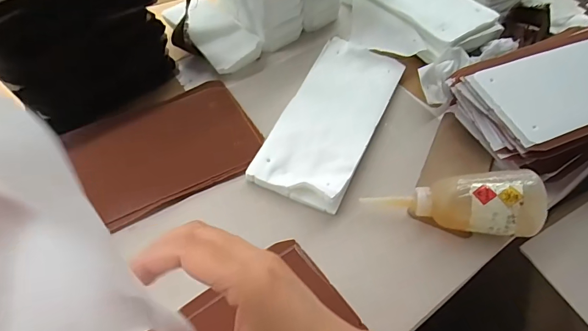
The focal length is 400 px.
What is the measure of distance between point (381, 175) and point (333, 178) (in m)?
0.06

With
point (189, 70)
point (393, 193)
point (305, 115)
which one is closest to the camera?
point (393, 193)

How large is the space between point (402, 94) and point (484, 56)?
11.7cm

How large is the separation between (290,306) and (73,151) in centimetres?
32.8

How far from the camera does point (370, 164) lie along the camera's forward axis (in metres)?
0.46

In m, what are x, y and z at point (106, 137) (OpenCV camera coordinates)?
(-0.209, -0.032, 0.448)

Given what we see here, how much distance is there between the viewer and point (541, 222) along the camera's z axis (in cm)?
38.1

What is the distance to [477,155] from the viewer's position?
1.534 ft

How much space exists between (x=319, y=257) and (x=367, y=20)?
36.4cm

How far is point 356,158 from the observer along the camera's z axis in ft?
1.47

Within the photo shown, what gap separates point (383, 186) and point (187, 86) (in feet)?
0.96

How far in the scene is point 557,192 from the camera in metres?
0.44

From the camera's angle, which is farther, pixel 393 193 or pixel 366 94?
pixel 366 94

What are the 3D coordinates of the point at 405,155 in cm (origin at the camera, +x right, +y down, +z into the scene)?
(13.2, -1.2, 46.4)

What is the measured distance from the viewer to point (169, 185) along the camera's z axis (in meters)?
0.44

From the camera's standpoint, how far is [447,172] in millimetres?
460

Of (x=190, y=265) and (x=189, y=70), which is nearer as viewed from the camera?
(x=190, y=265)

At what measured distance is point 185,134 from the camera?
472 millimetres

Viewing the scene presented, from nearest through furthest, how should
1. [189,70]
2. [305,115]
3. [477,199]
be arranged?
1. [477,199]
2. [305,115]
3. [189,70]

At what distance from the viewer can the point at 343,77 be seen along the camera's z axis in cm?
52.3

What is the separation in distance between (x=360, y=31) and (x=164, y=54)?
0.28 meters

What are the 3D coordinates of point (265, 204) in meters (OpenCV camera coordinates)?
(-0.031, 0.043, 0.444)
